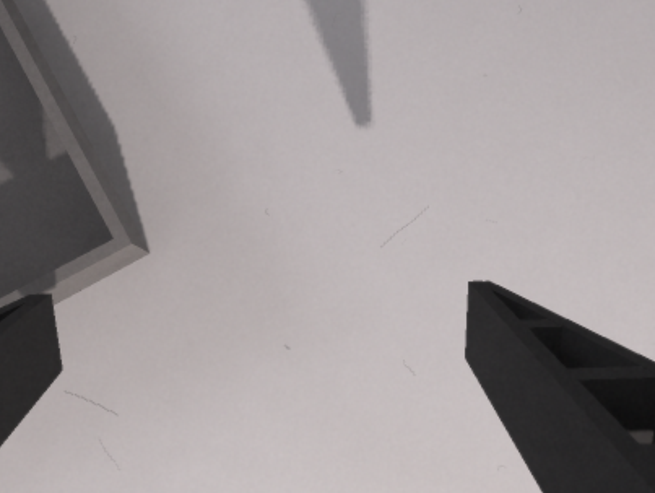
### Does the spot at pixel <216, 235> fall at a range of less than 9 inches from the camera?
yes

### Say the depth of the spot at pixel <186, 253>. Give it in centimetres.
15.2 centimetres

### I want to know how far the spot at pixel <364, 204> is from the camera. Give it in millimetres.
162 millimetres

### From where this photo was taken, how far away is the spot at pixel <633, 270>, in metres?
0.173 metres

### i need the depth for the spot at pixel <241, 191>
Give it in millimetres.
156 millimetres

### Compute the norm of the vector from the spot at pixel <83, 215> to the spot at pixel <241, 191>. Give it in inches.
1.8 inches

